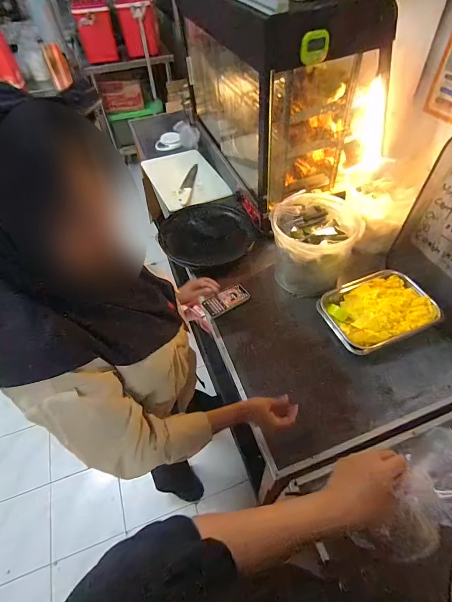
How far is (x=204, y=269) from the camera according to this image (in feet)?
3.58

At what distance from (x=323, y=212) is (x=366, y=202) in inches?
7.27

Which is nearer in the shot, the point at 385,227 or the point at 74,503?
the point at 385,227

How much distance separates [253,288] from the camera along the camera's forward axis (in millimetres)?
1030

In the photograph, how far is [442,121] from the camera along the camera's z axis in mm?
925

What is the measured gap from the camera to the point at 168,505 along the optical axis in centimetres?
136.9

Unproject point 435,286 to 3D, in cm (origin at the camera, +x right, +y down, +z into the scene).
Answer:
(70.1, -4.9, 105.9)

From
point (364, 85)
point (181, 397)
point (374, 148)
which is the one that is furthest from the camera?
point (374, 148)

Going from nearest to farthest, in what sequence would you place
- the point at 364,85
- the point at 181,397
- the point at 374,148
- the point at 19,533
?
1. the point at 181,397
2. the point at 364,85
3. the point at 374,148
4. the point at 19,533

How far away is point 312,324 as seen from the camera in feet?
3.15

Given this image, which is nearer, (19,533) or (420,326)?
(420,326)

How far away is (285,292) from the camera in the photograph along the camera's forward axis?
101.7 cm

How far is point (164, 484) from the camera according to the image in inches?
51.99

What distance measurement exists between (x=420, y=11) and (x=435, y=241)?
24.81 inches

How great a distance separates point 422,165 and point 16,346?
1.22 metres

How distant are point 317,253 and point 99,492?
4.400ft

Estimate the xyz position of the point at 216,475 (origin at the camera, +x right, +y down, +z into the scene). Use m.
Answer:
(-0.043, 0.780, 1.413)

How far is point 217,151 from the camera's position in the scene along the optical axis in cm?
135.4

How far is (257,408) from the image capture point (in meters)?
0.64

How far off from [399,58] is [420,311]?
0.77 metres

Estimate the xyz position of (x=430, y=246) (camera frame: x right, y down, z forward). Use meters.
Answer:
(0.669, -0.180, 1.033)

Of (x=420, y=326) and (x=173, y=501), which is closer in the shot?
(x=420, y=326)

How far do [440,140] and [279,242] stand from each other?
589 mm
